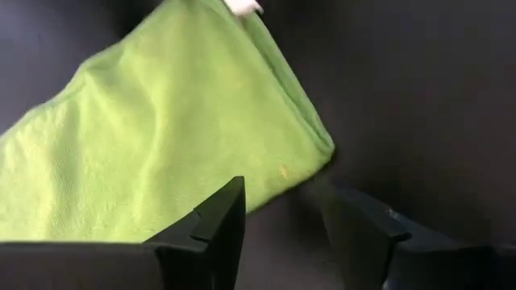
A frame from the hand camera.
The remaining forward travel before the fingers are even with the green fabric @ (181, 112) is 6.0 centimetres.
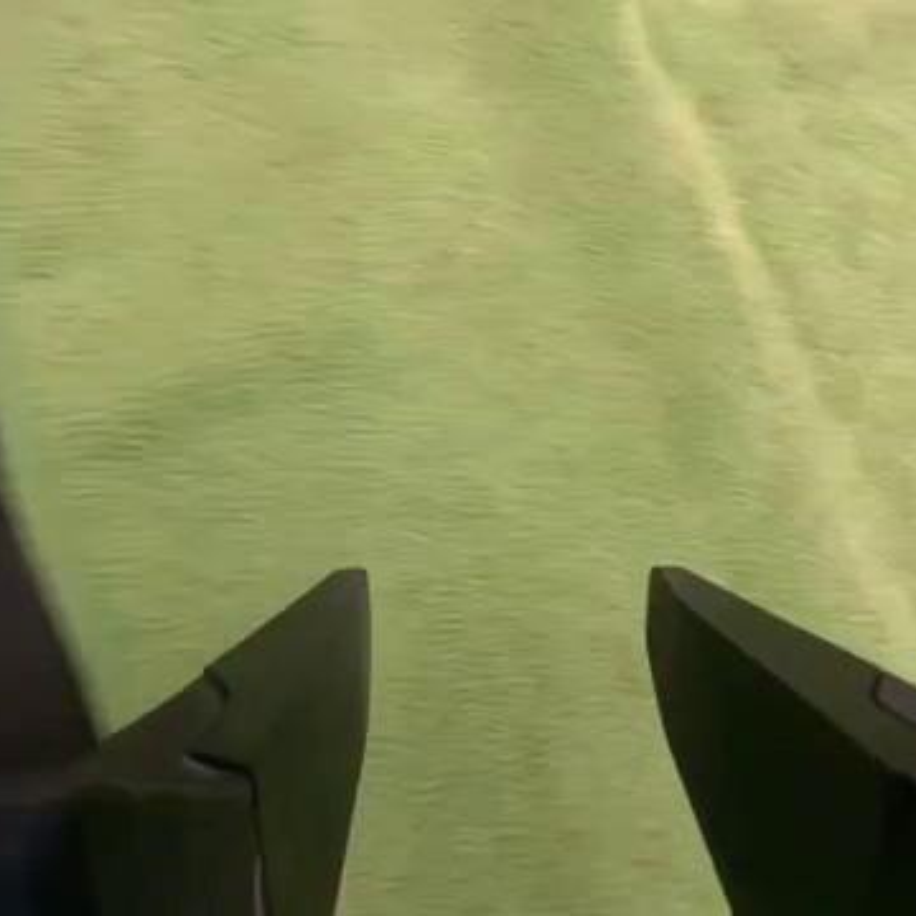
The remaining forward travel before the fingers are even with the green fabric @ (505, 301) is 5.9 centimetres.
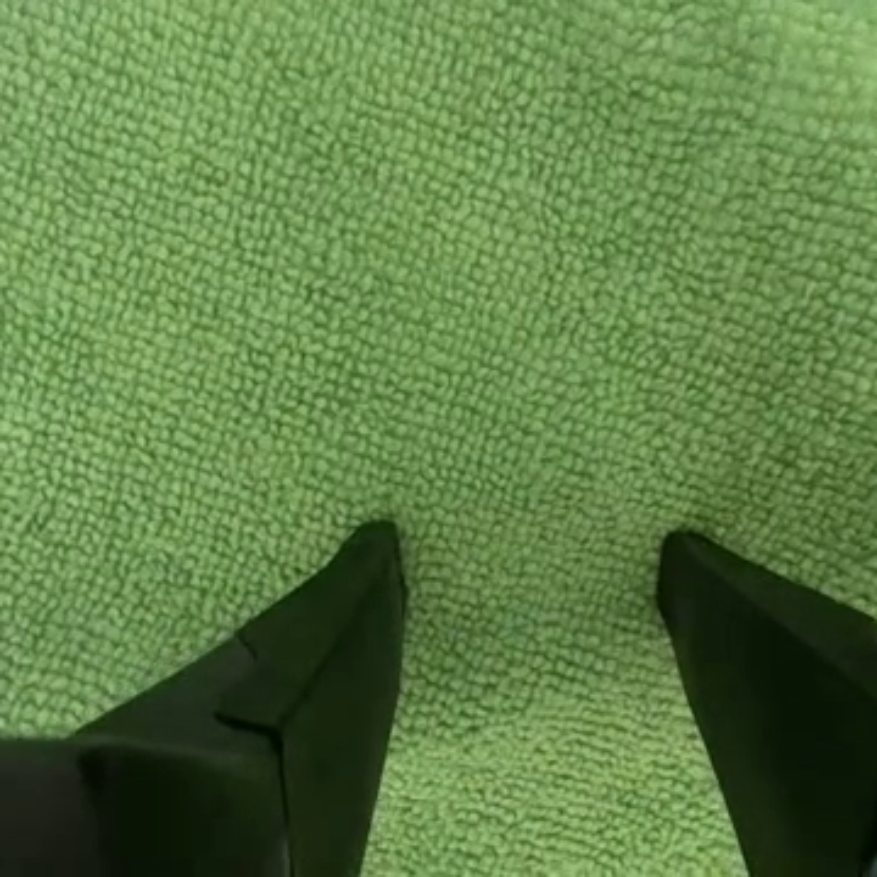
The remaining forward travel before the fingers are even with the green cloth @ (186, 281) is 1.0 centimetres.
